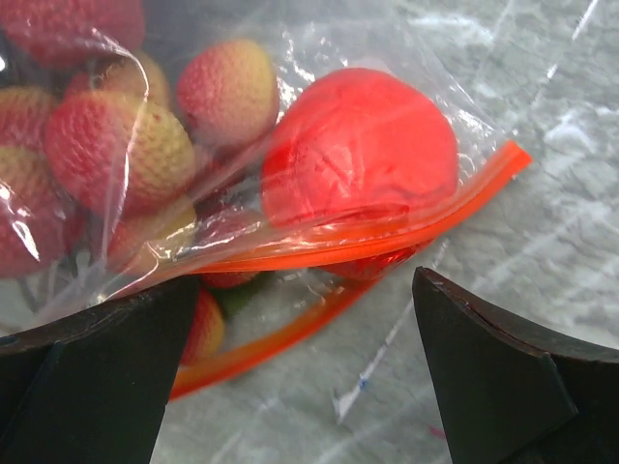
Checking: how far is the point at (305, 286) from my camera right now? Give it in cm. 18.3 centimeters
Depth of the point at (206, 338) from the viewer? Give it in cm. 16.1 centimeters
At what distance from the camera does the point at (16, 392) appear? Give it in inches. 2.4 inches
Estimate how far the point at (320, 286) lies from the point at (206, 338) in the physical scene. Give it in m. 0.057 meters
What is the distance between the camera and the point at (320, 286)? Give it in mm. 183 millimeters
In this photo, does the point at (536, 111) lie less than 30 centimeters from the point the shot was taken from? Yes
